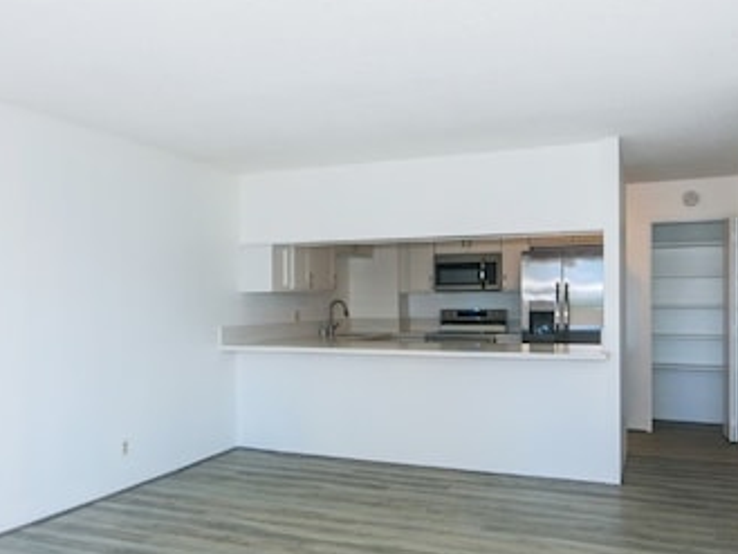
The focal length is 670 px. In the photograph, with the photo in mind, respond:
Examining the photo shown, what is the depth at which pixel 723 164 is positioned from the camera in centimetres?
553

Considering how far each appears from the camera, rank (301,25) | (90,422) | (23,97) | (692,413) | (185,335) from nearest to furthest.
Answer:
(301,25) → (23,97) → (90,422) → (185,335) → (692,413)

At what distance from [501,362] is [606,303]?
2.87 feet

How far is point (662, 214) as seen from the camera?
634 cm

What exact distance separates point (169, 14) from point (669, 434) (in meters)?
5.66

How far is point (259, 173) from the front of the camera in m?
5.68

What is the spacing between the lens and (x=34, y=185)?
3.89m

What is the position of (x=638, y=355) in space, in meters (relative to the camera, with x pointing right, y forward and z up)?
(2.58, 6.37, -0.76)

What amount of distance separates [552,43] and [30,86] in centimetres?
254

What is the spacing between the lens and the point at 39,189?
3918 mm

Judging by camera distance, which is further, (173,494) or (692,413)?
(692,413)

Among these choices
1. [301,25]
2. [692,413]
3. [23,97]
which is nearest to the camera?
[301,25]

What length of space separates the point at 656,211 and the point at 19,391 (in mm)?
5519

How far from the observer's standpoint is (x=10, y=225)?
374 centimetres

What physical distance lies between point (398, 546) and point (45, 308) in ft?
8.03

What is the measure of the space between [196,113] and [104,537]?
2438mm

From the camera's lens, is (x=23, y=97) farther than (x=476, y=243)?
No

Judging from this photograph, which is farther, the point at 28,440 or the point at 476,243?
the point at 476,243

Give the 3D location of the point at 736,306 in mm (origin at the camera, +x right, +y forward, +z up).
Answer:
(3230, 5840, -263)

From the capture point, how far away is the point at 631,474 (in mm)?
4809

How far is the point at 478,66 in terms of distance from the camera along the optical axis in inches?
123

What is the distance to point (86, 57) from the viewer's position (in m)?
3.01

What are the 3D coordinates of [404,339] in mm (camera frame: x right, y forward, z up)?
(354, 6499, -620)
